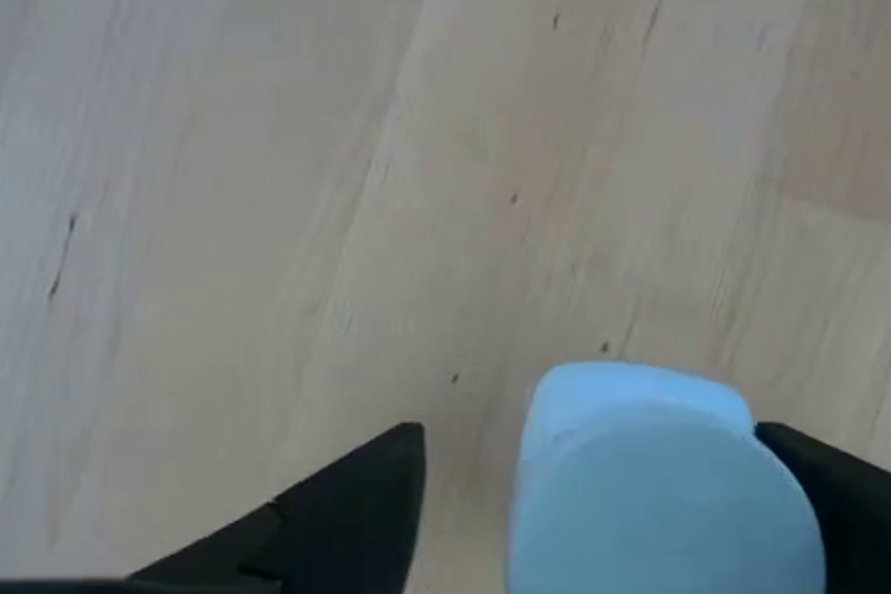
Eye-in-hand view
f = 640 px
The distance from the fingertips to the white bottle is 1.5 inches.
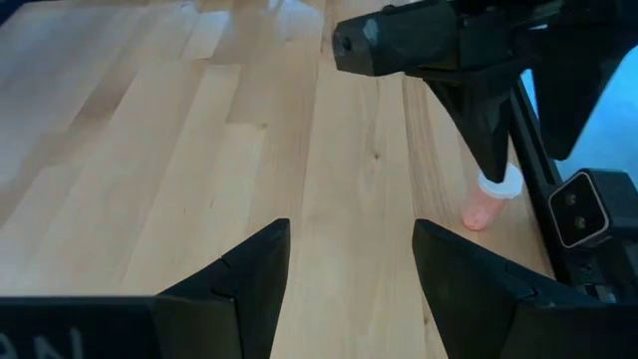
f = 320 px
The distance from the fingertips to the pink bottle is 5.5 inches.
